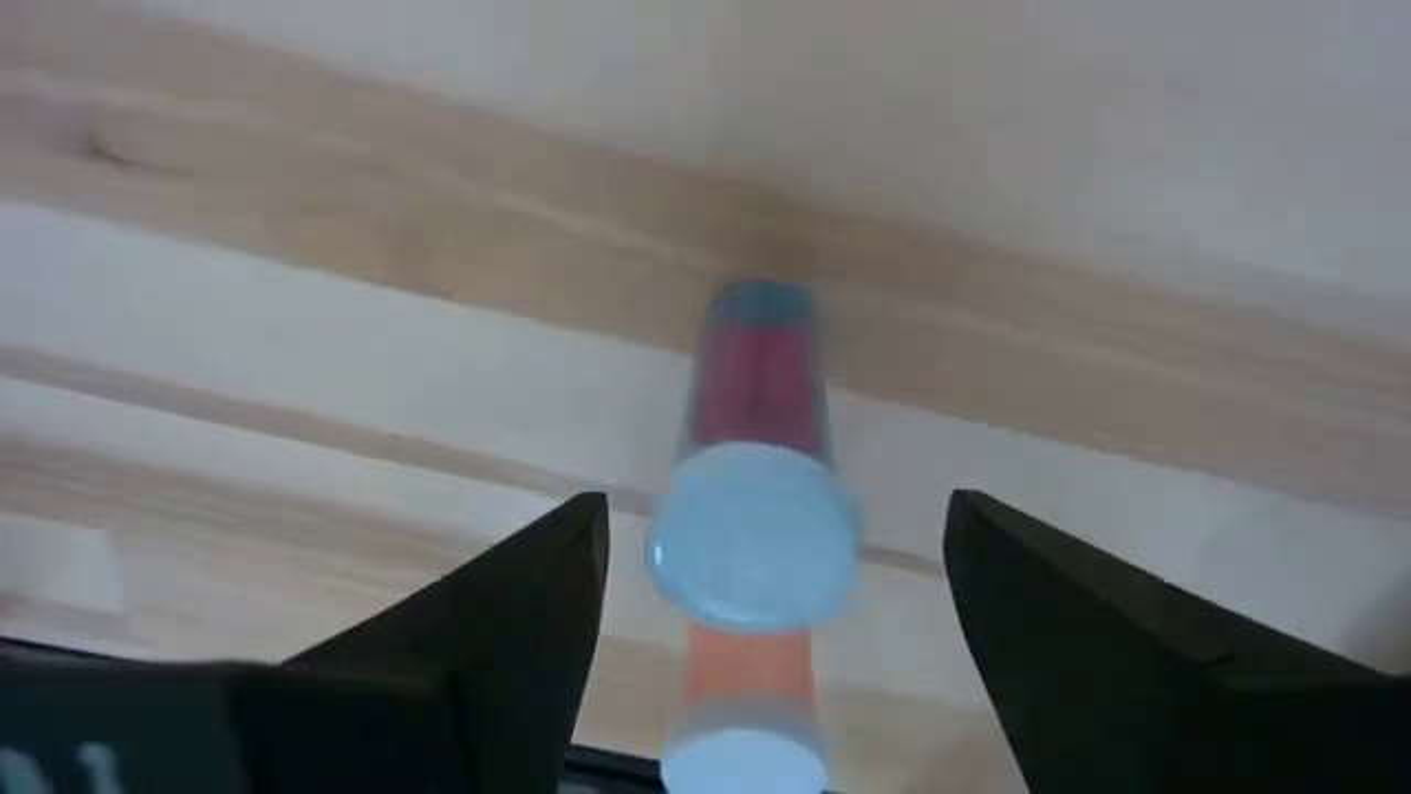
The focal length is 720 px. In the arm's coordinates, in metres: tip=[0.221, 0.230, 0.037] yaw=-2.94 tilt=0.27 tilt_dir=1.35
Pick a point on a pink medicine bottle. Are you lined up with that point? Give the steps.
Pink medicine bottle: at (752, 477)
Spot straight below the gripper: (779, 519)
Gap right in the picture ~ -0.004 m
Gap up in the picture ~ 0.021 m
Picture right, in the arm's axes = (cos(yaw), sin(yaw)) = (cos(-2.94), sin(-2.94)) = (-0.980, -0.200)
Picture up, in the arm's axes = (-sin(yaw), cos(yaw)) = (0.200, -0.980)
Move = gap right * picture right + gap up * picture up = -0.004 * (-0.980, -0.200) + 0.021 * (0.200, -0.980) = (0.008, -0.020) m
Target = tip + move = (0.221, 0.230) + (0.008, -0.020) = (0.229, 0.210) m
Length of the move = sqrt(0.008**2 + (-0.020)**2) = 0.022 m
Lined up (within 0.02 m)? 0.022 >= 0.02, so no
